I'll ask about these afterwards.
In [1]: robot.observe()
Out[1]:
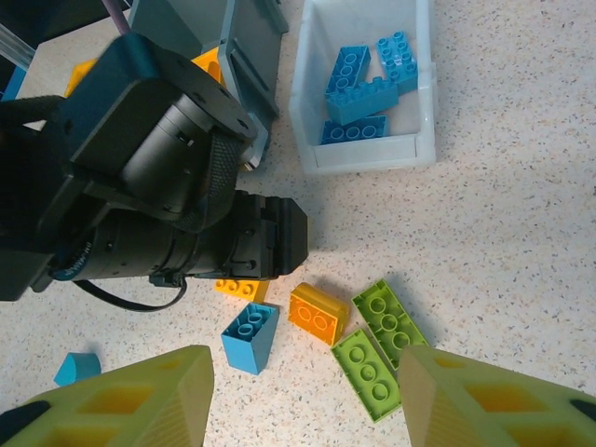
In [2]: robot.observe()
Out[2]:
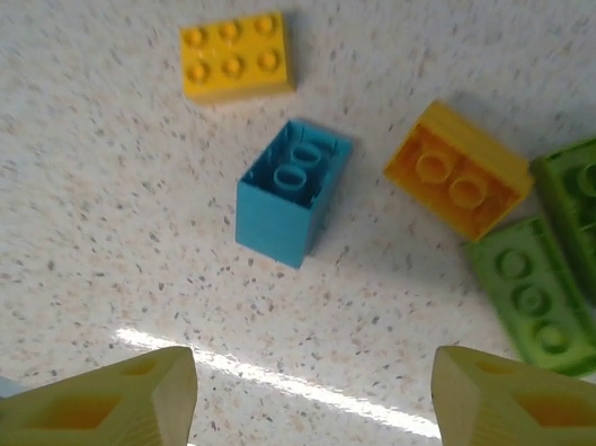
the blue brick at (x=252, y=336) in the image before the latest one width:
45 mm
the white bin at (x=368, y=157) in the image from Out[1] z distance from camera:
324 mm
